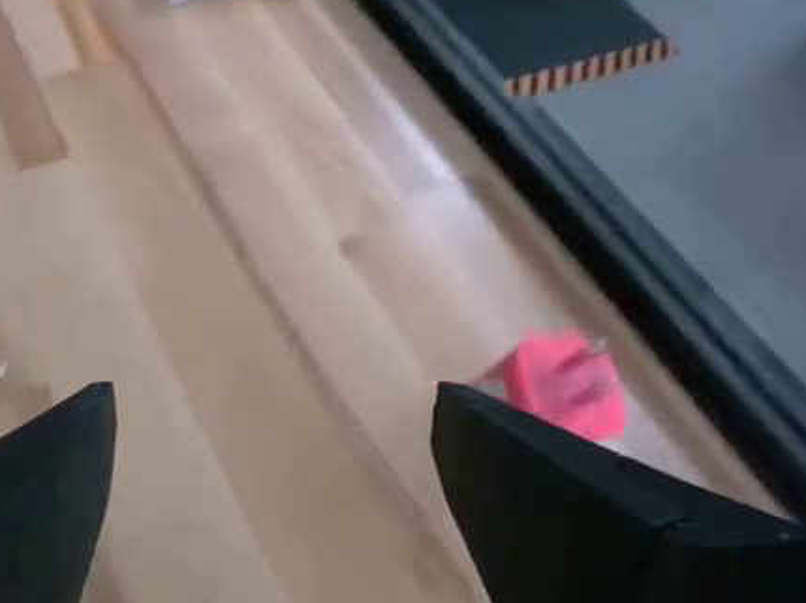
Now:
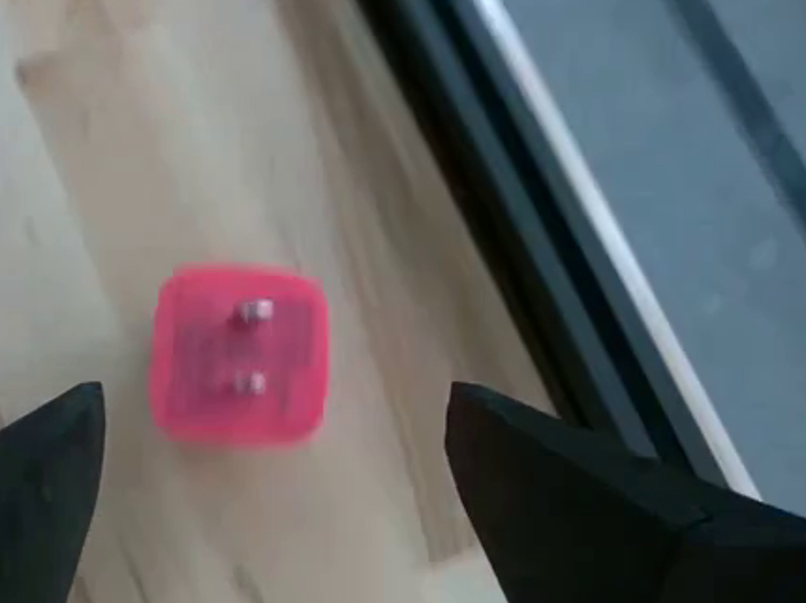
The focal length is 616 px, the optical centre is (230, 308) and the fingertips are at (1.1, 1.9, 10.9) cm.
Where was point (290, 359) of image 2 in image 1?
[603, 384]
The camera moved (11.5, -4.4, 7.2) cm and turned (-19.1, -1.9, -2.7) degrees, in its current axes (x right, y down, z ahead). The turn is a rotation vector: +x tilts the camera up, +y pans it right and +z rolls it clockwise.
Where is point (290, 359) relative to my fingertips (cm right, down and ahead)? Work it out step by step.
In image 1: (603, 384)
Lens distortion: small
Corrected for the turn = (603, 384) rotated by (19.1, 1.9, 2.7) degrees = (636, 195)
Parallax in x = 636 − 290 = 346 px
Pixels from centre = 636 − 230 = 406 px
Depth = (focal length × move right − pixels from centre × move ahead) / parallax = (616 × 11.5 − 406 × 7.2) / 346 = (7084 − 2923.2) / 346 = 4160.8 / 346 = 12.0 cm
Right of the camera = (x − centre x) × depth / focal length = (290 − 230) × 12.0 / 616 = 1.2 cm
Down from the camera = (y − centre y) × depth / focal length = (359 − 308) × 12.0 / 616 = 1.0 cm
From the fingertips = (right, down, depth) − fingertips = (1.2, 1.0, 12.0) − (1.1, 1.9, 10.9) = (0.1, -0.9, 1.1) cm
If I closed now, would that point be between the fingertips? maybe
